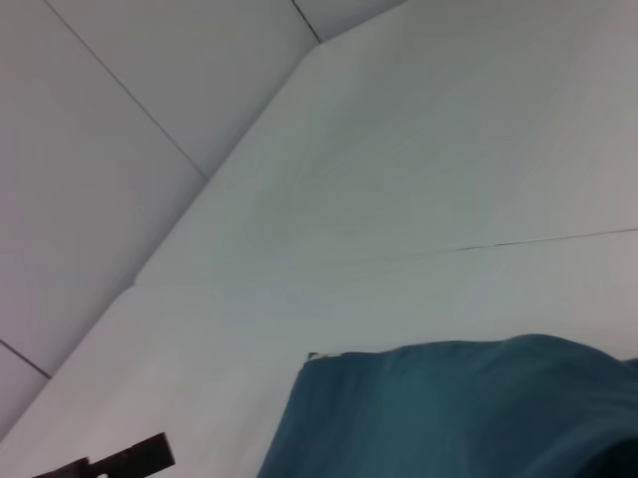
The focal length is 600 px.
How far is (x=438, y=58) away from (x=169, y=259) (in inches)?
17.36

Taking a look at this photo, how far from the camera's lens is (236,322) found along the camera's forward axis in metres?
0.593

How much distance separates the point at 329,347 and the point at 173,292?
0.333 metres

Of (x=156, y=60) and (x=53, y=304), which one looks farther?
(x=156, y=60)

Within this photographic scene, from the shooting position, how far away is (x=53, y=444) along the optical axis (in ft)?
2.159

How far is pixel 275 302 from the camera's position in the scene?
1.878 feet

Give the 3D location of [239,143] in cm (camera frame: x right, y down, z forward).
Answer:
(-14.2, -16.3, 101.0)

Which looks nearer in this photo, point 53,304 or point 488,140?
point 488,140

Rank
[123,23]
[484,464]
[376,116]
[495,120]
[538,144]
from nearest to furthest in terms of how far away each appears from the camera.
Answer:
[484,464] < [538,144] < [495,120] < [376,116] < [123,23]

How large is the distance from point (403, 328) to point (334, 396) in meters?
0.069

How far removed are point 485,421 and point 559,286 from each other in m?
0.099

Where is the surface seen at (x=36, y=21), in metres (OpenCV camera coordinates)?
(-0.384, -0.293, 0.812)

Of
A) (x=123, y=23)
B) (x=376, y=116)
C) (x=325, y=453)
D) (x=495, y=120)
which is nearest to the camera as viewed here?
(x=325, y=453)

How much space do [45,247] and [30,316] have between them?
0.302ft

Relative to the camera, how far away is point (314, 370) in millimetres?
459

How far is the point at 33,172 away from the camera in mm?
804

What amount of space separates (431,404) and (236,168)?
0.635 m

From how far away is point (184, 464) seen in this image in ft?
1.587

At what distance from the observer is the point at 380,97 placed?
77.7 cm

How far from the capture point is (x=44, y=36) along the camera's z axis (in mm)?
819

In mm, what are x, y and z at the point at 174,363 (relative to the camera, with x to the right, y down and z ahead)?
(-151, 124, 614)

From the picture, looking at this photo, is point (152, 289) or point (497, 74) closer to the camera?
point (497, 74)

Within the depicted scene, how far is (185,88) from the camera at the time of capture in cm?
96.9
